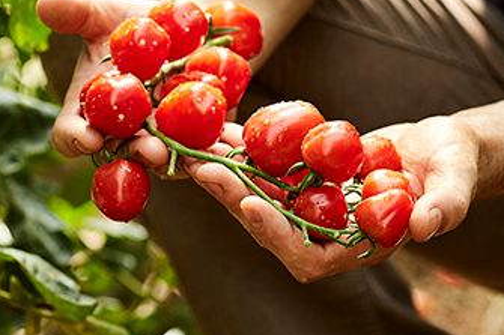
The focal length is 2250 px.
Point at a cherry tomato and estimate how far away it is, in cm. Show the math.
Pixel: (279, 134)
Edges: (255, 164), (307, 104)
Size in the image = sqrt((307 - 255)^2 + (164 - 104)^2) = 79 px
True size: about 4.0 cm
Distance from the camera = focal length * true size / size in the image = 2250 * 4.0 / 79 = 113.9 cm
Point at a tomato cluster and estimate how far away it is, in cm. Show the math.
Pixel: (276, 137)
Edges: (110, 62), (408, 215)
Size in the image = sqrt((408 - 110)^2 + (215 - 62)^2) = 335 px
True size: about 17.2 cm
Distance from the camera = focal length * true size / size in the image = 2250 * 17.2 / 335 = 115.5 cm
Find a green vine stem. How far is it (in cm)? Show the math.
Pixel: (255, 188)
Edges: (146, 122), (354, 244)
Size in the image = sqrt((354 - 146)^2 + (244 - 122)^2) = 241 px
True size: about 12.2 cm
Distance from the camera = focal length * true size / size in the image = 2250 * 12.2 / 241 = 113.9 cm
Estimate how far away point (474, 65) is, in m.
1.475
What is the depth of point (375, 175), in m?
1.122
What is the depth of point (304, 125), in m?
1.134
